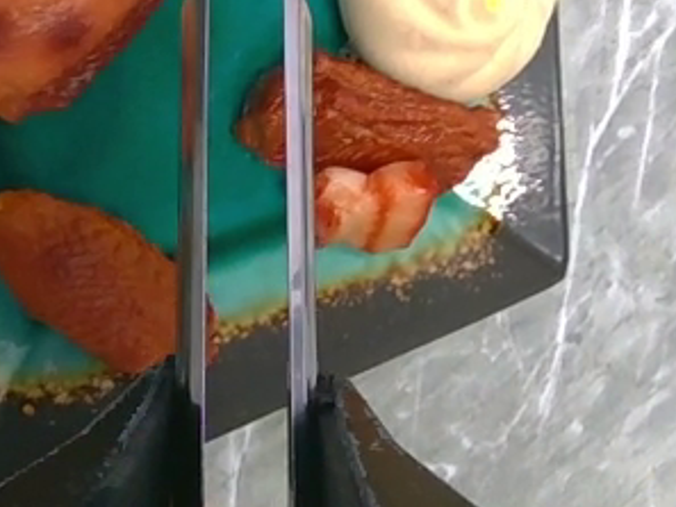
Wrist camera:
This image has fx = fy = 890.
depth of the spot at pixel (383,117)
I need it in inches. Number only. 9.0
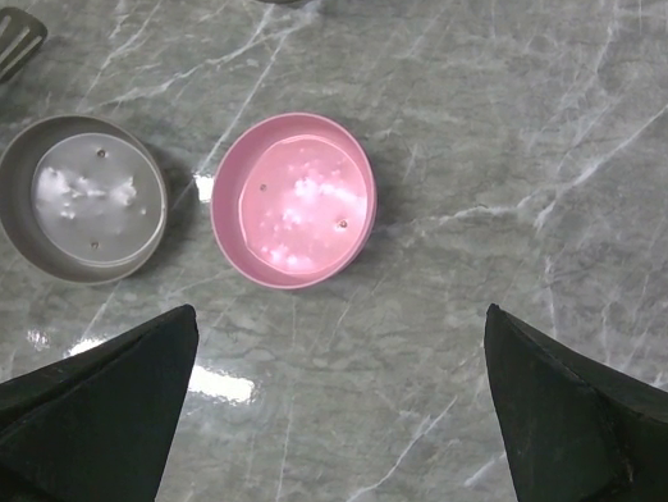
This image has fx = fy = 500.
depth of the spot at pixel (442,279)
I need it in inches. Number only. 13.2
